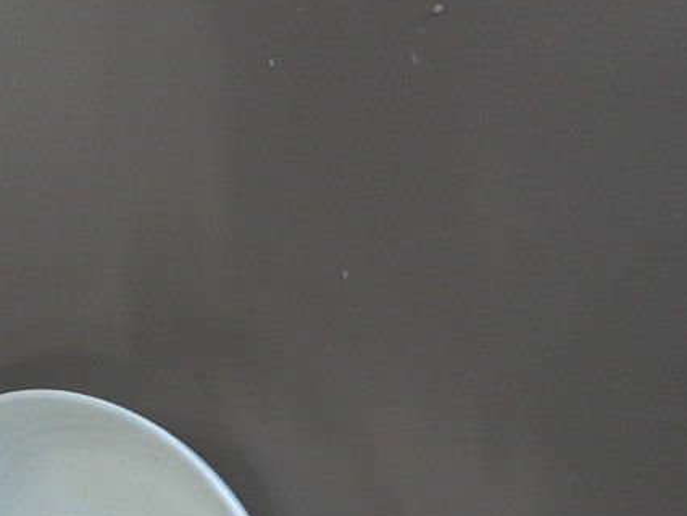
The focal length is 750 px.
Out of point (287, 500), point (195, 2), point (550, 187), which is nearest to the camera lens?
point (550, 187)

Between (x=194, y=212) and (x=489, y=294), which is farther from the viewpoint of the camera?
(x=194, y=212)

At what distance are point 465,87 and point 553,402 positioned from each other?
0.103 metres

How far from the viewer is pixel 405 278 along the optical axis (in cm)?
24.8

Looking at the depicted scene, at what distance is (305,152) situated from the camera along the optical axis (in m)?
0.262

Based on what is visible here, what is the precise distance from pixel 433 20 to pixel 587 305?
0.104 metres

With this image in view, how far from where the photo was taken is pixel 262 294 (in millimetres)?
264

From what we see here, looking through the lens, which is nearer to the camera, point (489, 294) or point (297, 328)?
point (489, 294)

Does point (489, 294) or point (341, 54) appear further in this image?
point (341, 54)

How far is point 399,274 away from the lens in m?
0.248

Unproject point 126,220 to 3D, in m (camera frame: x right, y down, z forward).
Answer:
(-0.084, -0.015, 0.285)

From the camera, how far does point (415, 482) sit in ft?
0.798

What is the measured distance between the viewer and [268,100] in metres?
0.267

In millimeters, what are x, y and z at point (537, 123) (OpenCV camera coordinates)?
(60, -41, 237)

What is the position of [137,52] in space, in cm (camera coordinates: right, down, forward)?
(-7.9, -7.9, 28.6)

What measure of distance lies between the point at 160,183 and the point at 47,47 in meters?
0.079

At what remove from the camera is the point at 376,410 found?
0.817 ft

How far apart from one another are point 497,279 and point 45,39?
0.670 feet

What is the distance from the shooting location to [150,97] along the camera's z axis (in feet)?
0.930

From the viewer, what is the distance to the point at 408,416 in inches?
9.65

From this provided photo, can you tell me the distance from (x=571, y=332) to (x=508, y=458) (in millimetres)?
44

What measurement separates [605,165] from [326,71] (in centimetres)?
9.7

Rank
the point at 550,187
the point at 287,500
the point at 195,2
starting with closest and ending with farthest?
the point at 550,187 < the point at 287,500 < the point at 195,2
